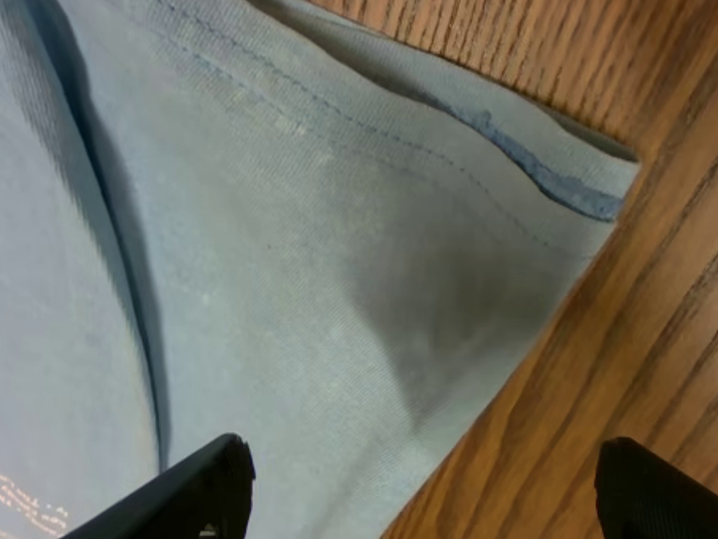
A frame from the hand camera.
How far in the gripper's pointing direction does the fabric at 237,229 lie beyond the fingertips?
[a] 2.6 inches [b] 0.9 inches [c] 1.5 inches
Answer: [a] 2.6 inches
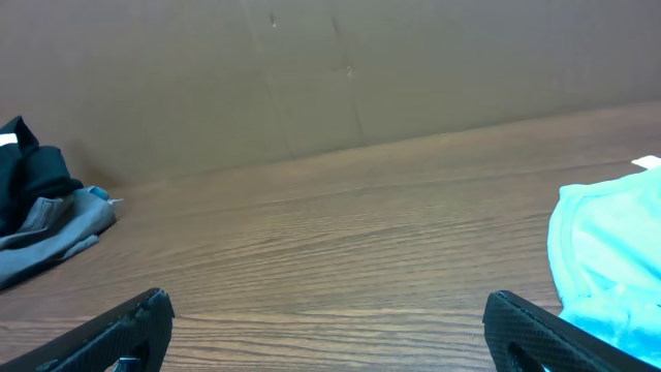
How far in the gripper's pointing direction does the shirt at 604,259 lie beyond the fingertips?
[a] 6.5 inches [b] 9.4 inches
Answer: [a] 6.5 inches
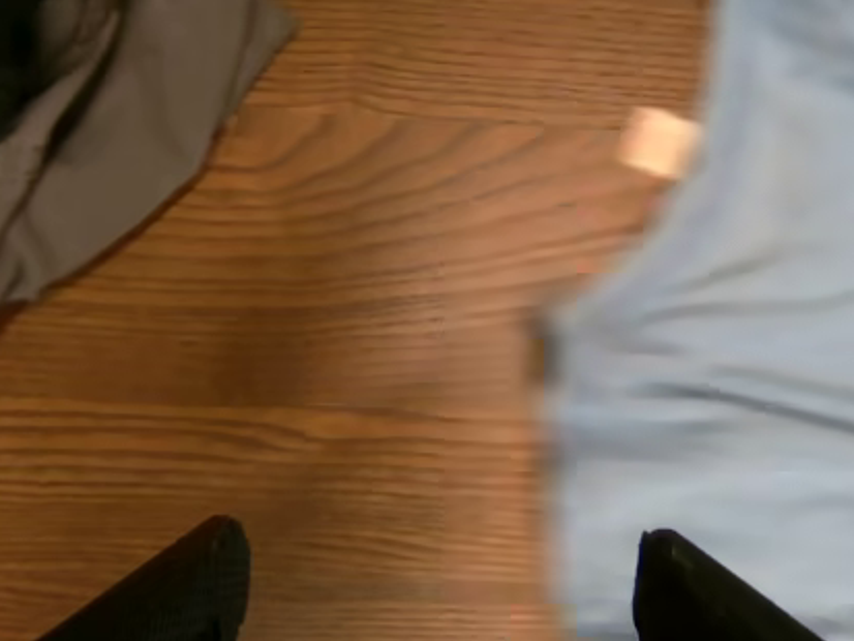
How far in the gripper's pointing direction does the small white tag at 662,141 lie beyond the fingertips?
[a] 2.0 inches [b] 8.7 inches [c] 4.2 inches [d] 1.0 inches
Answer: [b] 8.7 inches
